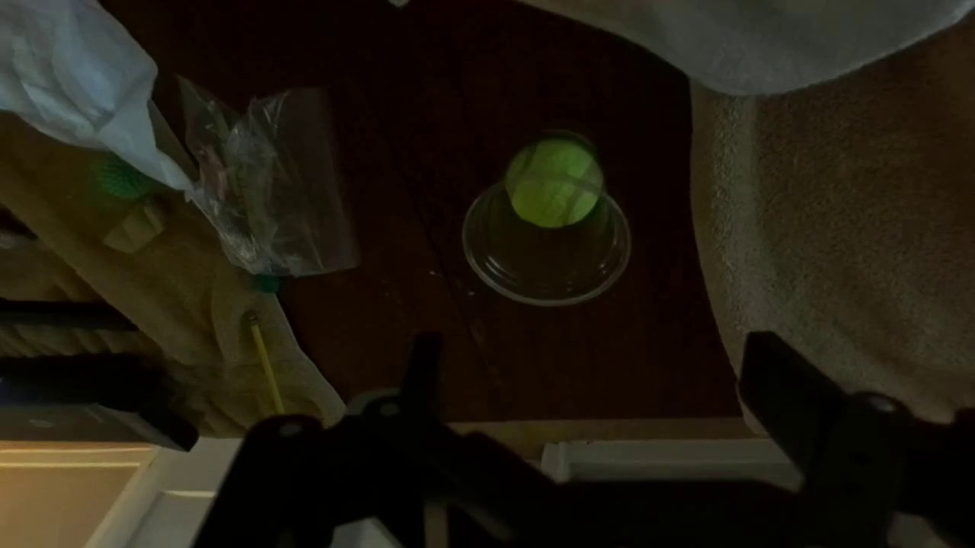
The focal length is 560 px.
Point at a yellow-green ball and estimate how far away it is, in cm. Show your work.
Location: (555, 185)
Edge pixels: (509, 199), (598, 166)
Size in the image = √((598 - 509)² + (199 - 166)²) = 95 px
Real size ≈ 5.9 cm
Depth = focal length × real size / size in the image = 560 × 5.9 / 95 = 34.8 cm
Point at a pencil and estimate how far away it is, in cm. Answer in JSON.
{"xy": [266, 365], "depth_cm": 59.9}
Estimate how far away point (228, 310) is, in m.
0.543
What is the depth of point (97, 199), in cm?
46.6
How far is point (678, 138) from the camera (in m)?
0.368
